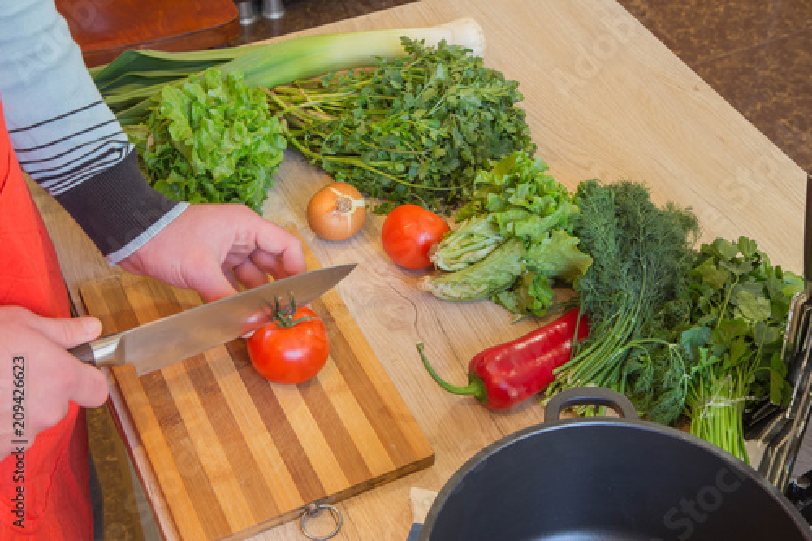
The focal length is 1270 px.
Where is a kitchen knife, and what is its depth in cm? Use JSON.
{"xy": [207, 324], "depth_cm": 104.0}
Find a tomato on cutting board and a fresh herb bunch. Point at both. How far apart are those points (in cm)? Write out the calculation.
Tomato on cutting board: at (289, 346), depth ≈ 104.5 cm
Fresh herb bunch: at (406, 125), depth ≈ 121.9 cm
Difference across the image ≈ 22.4 cm
Depth difference = 121.9 - 104.5 = 17.4 cm
Distance = √(difference across the image² + depth difference²) = √(22.4² + 17.4²) = 28.4 cm
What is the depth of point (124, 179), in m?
1.075
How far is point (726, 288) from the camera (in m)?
1.058
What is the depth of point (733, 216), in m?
1.208
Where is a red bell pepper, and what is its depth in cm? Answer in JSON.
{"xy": [518, 363], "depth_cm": 106.6}
